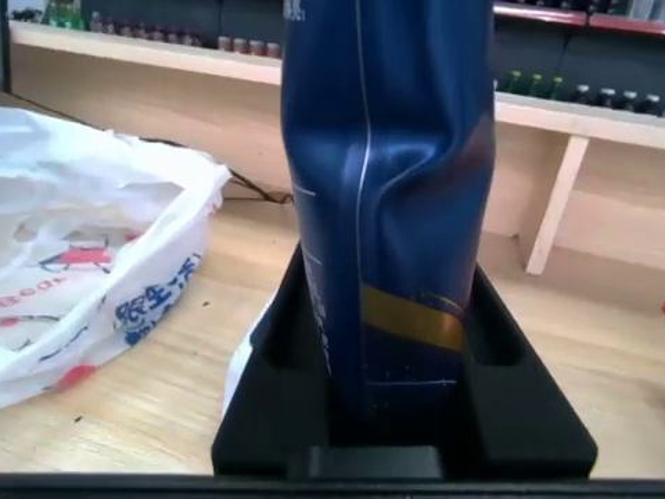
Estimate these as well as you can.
Depth to pixel <142, 416>, please. Reply in plain English.
Answer: Maybe 280 mm.
Pixel <17, 136> vs pixel <358, 372>, which is nearer the lens? Reply in plain English.
Answer: Pixel <358, 372> sits closer.
Is pixel <74, 222> nearer to the camera than pixel <11, 345>, or the other way round? Reply in plain English.
Answer: Pixel <11, 345> is the nearer one.
Which is further off, pixel <528, 270> or pixel <53, 331>? Reply in plain English.
Answer: That would be pixel <528, 270>.
